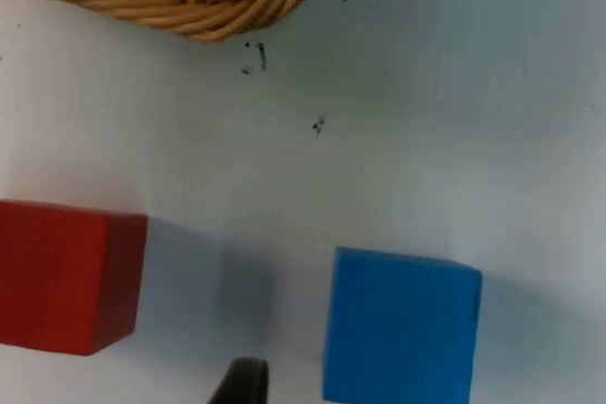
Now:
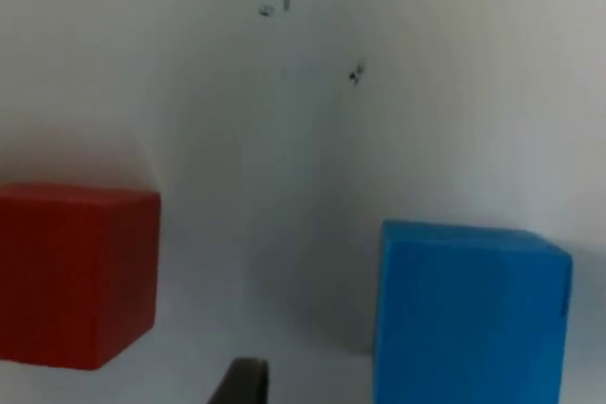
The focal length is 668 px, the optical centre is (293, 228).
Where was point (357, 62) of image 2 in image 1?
[320, 114]
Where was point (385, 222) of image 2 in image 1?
[337, 248]
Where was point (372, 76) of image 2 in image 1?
[331, 128]
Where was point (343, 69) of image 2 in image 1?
[308, 120]
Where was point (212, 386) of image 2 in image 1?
[182, 387]
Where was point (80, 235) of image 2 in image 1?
[85, 240]
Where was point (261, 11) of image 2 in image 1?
[242, 70]
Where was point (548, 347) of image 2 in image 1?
[462, 345]
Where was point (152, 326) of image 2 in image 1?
[133, 330]
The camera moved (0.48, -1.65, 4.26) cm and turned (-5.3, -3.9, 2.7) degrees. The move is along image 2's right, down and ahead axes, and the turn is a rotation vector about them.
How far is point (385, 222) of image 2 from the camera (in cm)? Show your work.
In image 1: (337, 248)
Lens distortion: small
With the camera's turn undone = (337, 248) rotated by (5.3, 3.9, -2.7) degrees = (383, 183)
Disparity in y = 183 - 222 = -39 px
Pixels from centre = 183 - 228 = -45 px
Depth = (focal length · move down - pixels from centre · move ahead) / disparity = (668 · (-1.65) - (-45) · 4.26) / (-39) = (-1102.2 - (-191.7)) / (-39) = -910.5 / (-39) = 23.3 cm
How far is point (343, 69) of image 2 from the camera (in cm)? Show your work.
In image 1: (308, 120)
Lens distortion: small
With the camera's turn undone = (308, 120) rotated by (5.3, 3.9, -2.7) degrees = (348, 53)
Disparity in y = 53 - 69 = -16 px
Pixels from centre = 53 - 228 = -175 px
Depth = (focal length · move down - pixels from centre · move ahead) / disparity = (668 · (-1.65) - (-175) · 4.26) / (-16) = (-1102.2 - (-745.5)) / (-16) = -356.7 / (-16) = 22.3 cm
